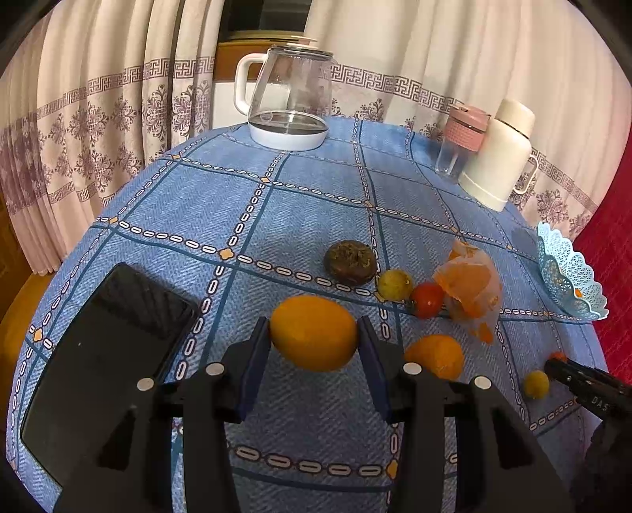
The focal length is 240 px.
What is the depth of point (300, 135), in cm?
36.6
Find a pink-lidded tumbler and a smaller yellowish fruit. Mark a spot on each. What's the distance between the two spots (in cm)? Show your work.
Pink-lidded tumbler: at (466, 125), depth ≈ 33.9 cm
Smaller yellowish fruit: at (395, 285), depth ≈ 17.3 cm
Difference across the image ≈ 35.4 cm
Depth difference = 33.9 − 17.3 = 16.6 cm
Straight-line distance = √(difference across the image² + depth difference²) = √(35.4² + 16.6²) = 39.1 cm
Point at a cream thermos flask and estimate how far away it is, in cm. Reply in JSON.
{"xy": [490, 175], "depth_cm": 37.6}
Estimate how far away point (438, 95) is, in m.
0.464
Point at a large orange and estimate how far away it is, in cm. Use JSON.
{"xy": [312, 330], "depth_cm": 10.4}
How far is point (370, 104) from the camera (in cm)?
51.7
